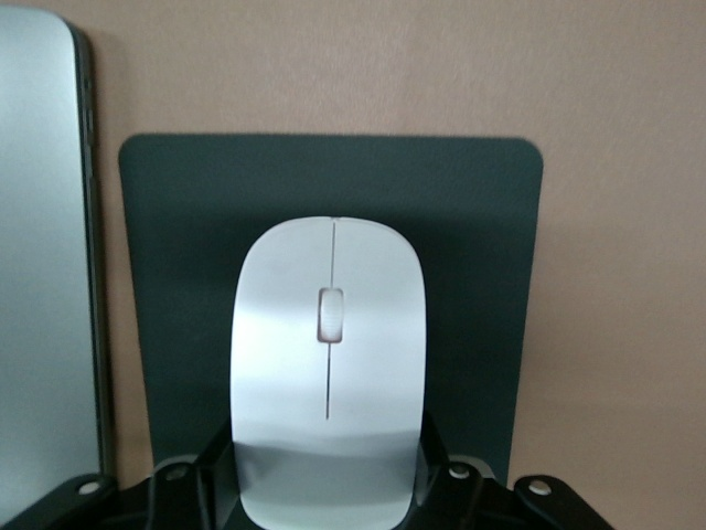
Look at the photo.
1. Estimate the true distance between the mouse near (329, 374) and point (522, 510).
5.8 cm
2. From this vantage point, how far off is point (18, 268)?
16.5 cm
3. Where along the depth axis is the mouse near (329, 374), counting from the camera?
12.3 cm
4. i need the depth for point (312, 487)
12.9 cm
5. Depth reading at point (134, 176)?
16.4 cm
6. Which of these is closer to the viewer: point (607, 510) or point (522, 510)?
point (522, 510)
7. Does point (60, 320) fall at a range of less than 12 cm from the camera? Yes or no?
no
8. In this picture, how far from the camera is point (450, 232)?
16.7 cm
